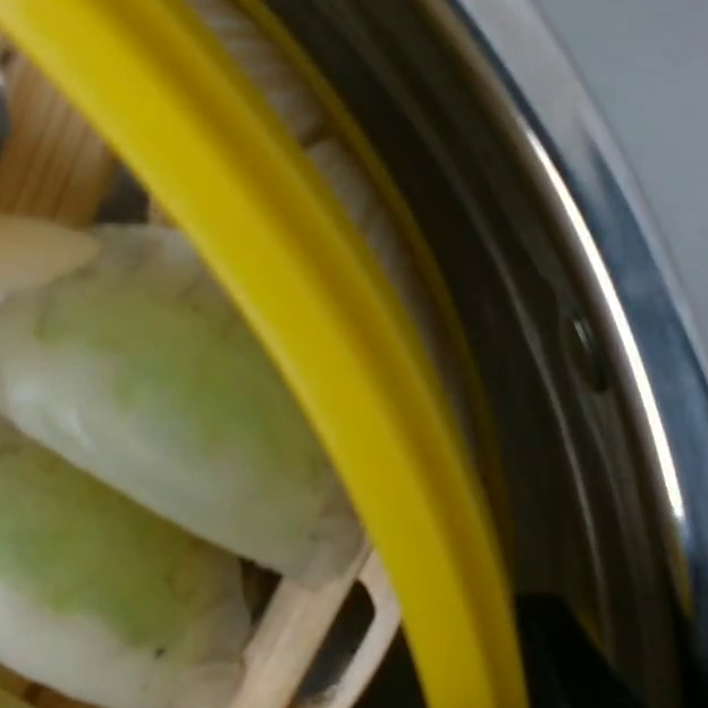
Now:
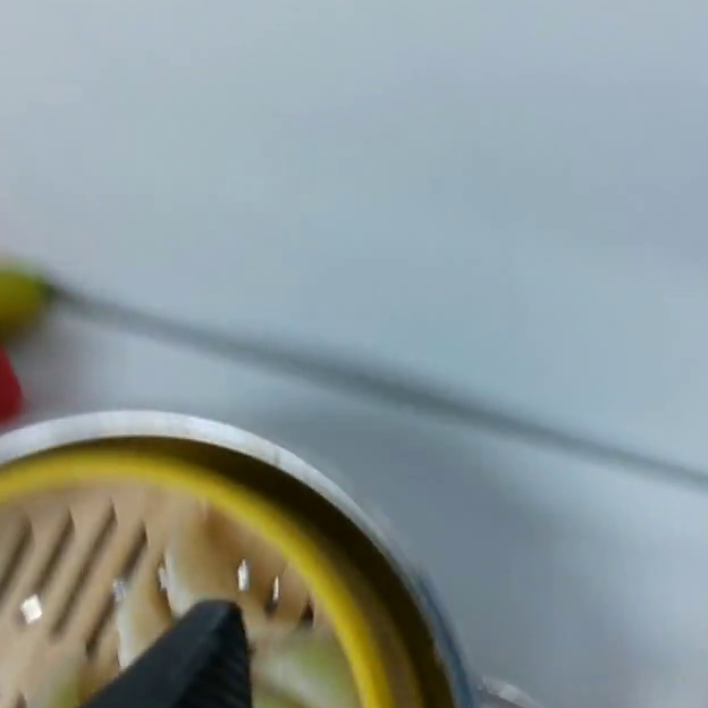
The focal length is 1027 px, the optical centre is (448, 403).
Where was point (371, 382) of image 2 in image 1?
out of view
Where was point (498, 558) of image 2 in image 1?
[683, 98]
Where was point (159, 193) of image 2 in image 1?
out of view
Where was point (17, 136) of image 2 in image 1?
out of view
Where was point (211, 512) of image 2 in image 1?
out of view
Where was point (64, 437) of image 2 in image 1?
out of view
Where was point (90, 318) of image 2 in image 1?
out of view
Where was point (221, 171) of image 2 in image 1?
out of view
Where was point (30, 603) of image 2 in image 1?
out of view
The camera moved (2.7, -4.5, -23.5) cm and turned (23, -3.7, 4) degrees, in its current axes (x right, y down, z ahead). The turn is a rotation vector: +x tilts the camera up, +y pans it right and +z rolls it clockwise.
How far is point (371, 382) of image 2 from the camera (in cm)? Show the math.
Same point in image 1: out of view, so can't triangulate
Estimated depth: about 43.7 cm
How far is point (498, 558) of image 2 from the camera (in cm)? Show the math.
Same point in image 1: (683, 98)
Lens distortion: small
Corrected for the turn = (683, 98) rotated by (-23, 3.7, -4) degrees = (737, 500)
Disparity in x = 737 - 498 = 239 px
Pixels from centre = 737 - 448 = 289 px
Depth = (focal length * move right - pixels from centre * move ahead) / disparity = (1027 * 2.7 - 289 * (-23.5)) / 239 = (2772.9 - (-6791.5)) / 239 = 9564.4 / 239 = 40.0 cm
